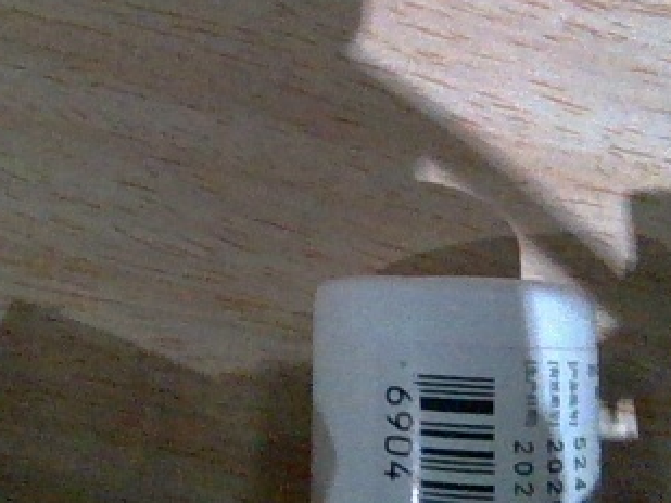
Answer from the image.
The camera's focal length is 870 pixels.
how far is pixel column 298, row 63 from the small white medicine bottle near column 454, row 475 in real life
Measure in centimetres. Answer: 5.6 centimetres
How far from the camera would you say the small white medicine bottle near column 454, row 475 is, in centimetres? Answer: 8.5 centimetres
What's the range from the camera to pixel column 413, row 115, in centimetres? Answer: 11.5 centimetres
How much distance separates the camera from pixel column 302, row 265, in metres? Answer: 0.111 metres
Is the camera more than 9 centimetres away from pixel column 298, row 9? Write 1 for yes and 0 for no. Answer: 1
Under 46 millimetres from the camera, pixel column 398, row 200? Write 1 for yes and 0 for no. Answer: 0
